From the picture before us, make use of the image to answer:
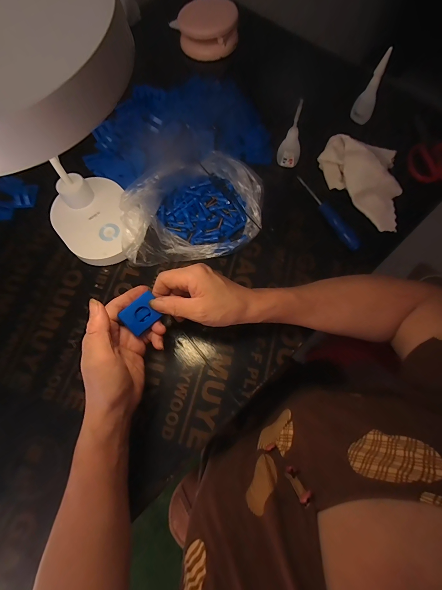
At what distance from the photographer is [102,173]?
45.2 centimetres

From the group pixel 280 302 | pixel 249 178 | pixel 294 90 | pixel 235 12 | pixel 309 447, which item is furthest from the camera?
pixel 294 90

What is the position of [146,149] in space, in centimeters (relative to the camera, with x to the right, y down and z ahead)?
(-12.8, -25.1, 47.0)

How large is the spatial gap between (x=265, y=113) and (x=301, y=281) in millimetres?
619

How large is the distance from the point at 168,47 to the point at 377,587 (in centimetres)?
81.9

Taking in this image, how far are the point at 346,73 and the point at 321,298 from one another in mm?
516

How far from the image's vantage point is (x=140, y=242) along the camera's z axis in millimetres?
355

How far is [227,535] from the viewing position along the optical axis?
8.54 inches

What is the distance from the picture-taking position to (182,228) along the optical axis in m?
0.42

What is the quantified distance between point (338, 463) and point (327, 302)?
166 mm

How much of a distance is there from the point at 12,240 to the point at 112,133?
9.72 inches

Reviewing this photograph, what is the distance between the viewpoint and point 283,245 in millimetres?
412

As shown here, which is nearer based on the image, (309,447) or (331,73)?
(309,447)

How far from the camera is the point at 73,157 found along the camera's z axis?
45.4 cm

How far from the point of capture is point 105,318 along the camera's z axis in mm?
260

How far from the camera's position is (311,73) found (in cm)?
61.5

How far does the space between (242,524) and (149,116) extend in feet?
1.86

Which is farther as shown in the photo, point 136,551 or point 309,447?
point 136,551

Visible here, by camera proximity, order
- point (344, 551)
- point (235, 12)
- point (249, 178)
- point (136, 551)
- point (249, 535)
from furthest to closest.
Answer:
point (136, 551) → point (235, 12) → point (249, 178) → point (249, 535) → point (344, 551)

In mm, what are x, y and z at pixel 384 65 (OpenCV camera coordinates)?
(241, -338, 400)

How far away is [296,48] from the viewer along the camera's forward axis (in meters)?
0.61

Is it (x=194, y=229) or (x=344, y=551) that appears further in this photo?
(x=194, y=229)

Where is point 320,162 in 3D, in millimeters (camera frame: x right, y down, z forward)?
(163, -218, 447)
